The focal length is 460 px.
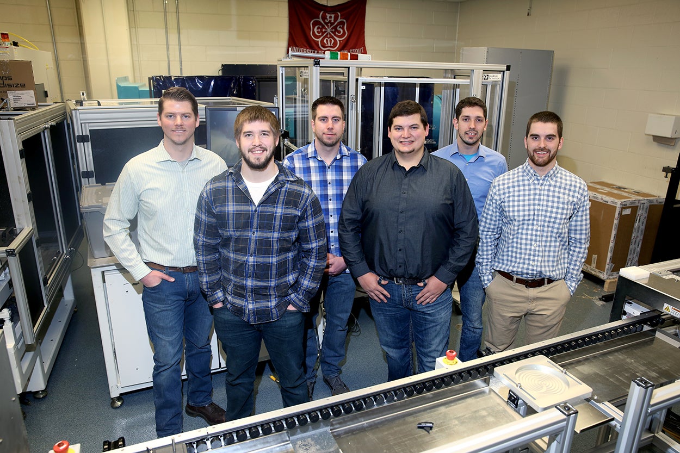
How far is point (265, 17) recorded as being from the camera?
5.89 meters

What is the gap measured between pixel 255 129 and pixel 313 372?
4.19 ft

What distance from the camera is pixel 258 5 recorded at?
5793 millimetres

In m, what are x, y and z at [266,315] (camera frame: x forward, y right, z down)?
(1.64, -0.26, 0.32)

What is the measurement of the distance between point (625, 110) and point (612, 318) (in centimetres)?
295

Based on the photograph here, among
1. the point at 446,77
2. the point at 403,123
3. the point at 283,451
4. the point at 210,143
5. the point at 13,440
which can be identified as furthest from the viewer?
the point at 446,77

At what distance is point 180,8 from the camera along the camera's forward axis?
18.2 feet

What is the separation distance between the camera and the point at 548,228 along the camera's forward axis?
5.94 ft

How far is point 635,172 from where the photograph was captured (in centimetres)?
381

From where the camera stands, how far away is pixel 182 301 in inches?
74.0

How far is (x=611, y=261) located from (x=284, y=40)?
15.2ft

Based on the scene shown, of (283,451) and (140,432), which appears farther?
(140,432)

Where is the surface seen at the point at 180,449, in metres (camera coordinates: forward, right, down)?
(0.94, -0.32, 0.45)

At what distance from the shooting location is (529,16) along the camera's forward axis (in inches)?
195

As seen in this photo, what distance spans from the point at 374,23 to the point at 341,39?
535 mm

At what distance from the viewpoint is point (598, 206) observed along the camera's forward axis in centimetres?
357

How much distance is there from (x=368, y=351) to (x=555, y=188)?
144 centimetres

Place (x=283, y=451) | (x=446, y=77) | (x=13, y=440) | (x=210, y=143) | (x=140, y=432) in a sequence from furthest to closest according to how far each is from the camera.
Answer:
(x=446, y=77)
(x=210, y=143)
(x=140, y=432)
(x=13, y=440)
(x=283, y=451)

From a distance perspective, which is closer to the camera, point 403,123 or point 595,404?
point 595,404

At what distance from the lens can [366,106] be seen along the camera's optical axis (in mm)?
2869

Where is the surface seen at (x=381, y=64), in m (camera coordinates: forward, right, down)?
(2.65, 0.24, -0.92)

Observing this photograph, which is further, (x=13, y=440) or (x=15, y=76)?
(x=15, y=76)

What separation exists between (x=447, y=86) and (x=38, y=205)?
263 cm
